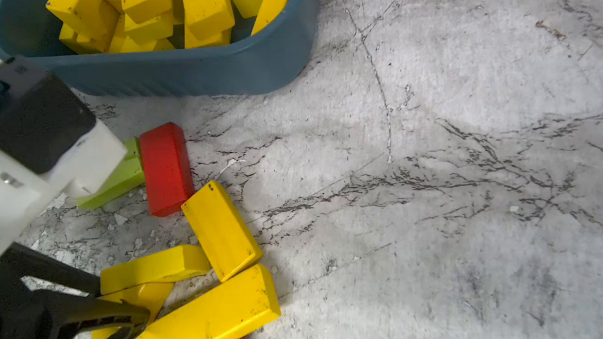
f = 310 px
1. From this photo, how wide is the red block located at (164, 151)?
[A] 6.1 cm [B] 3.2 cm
B
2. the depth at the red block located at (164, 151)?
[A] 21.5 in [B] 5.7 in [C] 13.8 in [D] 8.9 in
D
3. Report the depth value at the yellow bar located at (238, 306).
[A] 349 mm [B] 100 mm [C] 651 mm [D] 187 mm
D
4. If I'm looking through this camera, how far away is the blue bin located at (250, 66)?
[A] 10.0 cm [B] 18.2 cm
B
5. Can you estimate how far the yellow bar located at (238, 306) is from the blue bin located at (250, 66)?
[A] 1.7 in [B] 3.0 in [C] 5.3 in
C
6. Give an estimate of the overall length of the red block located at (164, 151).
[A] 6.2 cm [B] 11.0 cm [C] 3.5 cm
A
